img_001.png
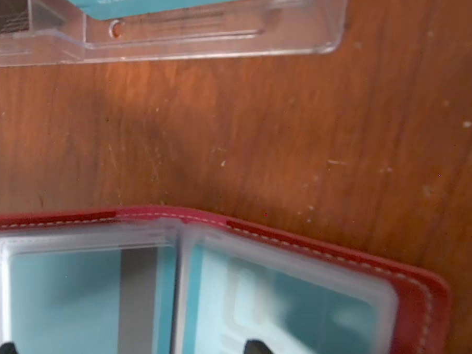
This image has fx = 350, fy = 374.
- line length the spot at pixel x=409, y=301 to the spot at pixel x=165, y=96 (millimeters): 93
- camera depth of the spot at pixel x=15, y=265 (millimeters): 93
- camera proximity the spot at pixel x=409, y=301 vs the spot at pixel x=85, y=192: spot at pixel x=409, y=301
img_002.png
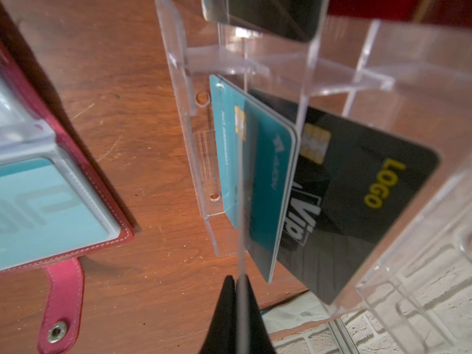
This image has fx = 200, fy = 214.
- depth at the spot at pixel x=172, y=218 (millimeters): 138
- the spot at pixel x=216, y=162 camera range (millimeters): 117
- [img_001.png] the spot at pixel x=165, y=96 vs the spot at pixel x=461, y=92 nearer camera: spot at pixel x=461, y=92
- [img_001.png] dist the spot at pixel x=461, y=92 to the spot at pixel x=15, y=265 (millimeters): 126
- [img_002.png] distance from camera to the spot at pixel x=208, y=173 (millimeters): 121
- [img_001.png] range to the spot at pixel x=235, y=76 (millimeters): 122
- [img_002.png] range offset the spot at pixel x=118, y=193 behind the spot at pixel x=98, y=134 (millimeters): 23
